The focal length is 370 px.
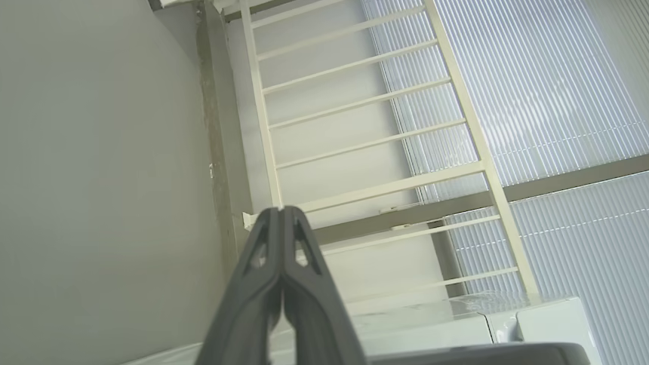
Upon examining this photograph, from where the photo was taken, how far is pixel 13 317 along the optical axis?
539 mm

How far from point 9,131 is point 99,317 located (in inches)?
15.42

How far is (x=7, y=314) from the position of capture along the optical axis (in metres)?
0.528

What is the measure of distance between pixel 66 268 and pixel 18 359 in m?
0.167

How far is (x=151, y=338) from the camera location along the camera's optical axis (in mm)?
845

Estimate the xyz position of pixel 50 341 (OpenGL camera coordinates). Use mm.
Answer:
(-464, -271, -595)

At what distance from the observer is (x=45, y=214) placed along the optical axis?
0.630 m

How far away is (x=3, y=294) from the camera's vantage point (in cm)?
52.8

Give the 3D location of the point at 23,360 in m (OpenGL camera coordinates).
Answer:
(-0.467, -0.279, -0.540)

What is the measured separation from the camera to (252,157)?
1447 mm

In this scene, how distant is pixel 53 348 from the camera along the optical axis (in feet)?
1.963

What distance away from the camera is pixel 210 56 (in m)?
1.459

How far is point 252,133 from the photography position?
1.463m

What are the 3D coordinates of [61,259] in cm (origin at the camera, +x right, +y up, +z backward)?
(-48.7, -14.6, -64.8)
